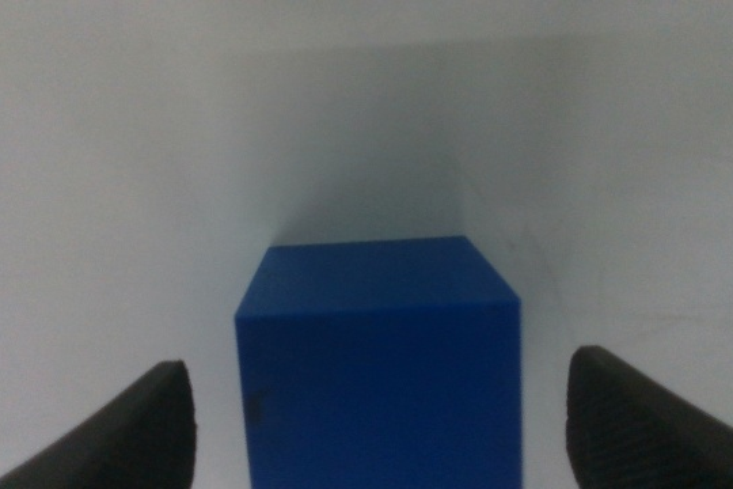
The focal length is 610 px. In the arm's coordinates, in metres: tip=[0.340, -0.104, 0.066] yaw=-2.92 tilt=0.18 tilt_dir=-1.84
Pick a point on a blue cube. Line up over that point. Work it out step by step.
Blue cube: at (380, 313)
Spot straight below the gripper: (386, 405)
Gap right in the picture ≈ -0.002 m
Gap up in the picture ≈ 0.022 m
Picture right, in the arm's axes = (cos(yaw), sin(yaw)) = (cos(-2.92), sin(-2.92)) = (-0.976, -0.220)
Picture up, in the arm's axes = (-sin(yaw), cos(yaw)) = (0.220, -0.976)
Move = gap right × picture right + gap up × picture up = -0.002 × (-0.976, -0.220) + 0.022 × (0.220, -0.976) = (0.007, -0.021) m
New position = tip + move = (0.340, -0.104) + (0.007, -0.021) = (0.347, -0.125) m
Length of the move = √(0.007² + (-0.021)²) = 0.022 m
Lined up before moving (within 0.02 m)? 0.022 ≥ 0.02, so no
